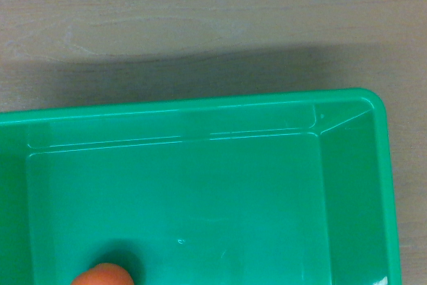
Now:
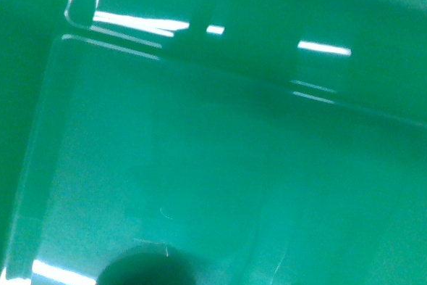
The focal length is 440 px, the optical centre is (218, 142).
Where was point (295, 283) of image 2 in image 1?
[182, 234]
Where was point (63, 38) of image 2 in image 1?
[31, 155]
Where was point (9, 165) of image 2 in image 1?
[24, 222]
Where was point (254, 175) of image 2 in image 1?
[144, 188]
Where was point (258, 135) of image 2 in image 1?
[139, 168]
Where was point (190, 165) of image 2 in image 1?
[111, 194]
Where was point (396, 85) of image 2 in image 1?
[179, 128]
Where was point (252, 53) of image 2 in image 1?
[115, 134]
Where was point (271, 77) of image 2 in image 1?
[134, 140]
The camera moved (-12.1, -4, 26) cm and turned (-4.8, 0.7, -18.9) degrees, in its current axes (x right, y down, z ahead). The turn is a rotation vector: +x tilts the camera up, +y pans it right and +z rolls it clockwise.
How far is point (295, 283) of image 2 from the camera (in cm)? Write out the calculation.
In image 1: (182, 234)
Lens distortion: small
Corrected for the turn = (182, 234) rotated by (4.8, -0.7, 18.9) degrees = (156, 180)
Shift in x = 156 - 295 = -139 px
Pixels from centre = 156 - 218 = -62 px
Depth = (focal length · move right - pixels from centre · move ahead) / shift = (440 · (-12.1) - (-62) · 26) / (-139) = (-5324 - (-1612)) / (-139) = -3712 / (-139) = 26.7 cm
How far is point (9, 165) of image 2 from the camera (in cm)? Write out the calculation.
In image 1: (24, 222)
Lens distortion: small
Corrected for the turn = (24, 222) rotated by (4.8, -0.7, 18.9) degrees = (9, 118)
Shift in y = 118 - 165 = -47 px
Pixels from centre = 118 - 142 = -24 px
Depth = (focal length · move down - pixels from centre · move ahead) / shift = (440 · (-4) - (-24) · 26) / (-47) = (-1760 - (-624)) / (-47) = -1136 / (-47) = 24.2 cm
